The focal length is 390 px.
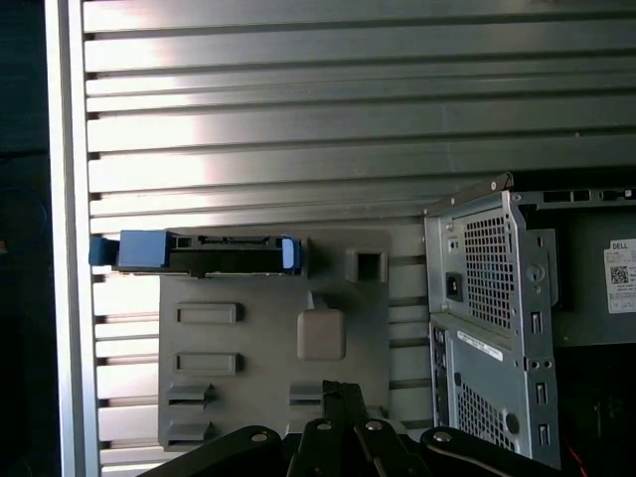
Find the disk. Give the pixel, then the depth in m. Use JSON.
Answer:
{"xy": [199, 252], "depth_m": 0.225}

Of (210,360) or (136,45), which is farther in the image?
(136,45)

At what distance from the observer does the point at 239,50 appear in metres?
0.387

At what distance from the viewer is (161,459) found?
371 millimetres

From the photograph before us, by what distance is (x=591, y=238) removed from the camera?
0.745 ft

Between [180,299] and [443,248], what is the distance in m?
0.251

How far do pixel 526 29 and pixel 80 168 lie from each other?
46.5 cm

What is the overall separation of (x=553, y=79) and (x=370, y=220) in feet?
0.775

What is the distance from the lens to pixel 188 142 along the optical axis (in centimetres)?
38.3

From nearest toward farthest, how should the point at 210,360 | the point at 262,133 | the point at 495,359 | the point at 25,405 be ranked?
the point at 495,359, the point at 210,360, the point at 262,133, the point at 25,405

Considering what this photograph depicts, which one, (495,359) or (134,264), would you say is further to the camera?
(495,359)

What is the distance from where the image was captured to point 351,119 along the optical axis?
38.7cm

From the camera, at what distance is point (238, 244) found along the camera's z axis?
227 mm

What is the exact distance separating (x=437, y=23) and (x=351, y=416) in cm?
40.4

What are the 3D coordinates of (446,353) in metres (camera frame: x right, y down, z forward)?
(0.109, 0.093, 0.332)

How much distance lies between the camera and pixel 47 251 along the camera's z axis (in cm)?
119.2

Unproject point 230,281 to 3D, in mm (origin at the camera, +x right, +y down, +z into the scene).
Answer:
(-84, 36, 373)

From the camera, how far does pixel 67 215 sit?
0.376 m
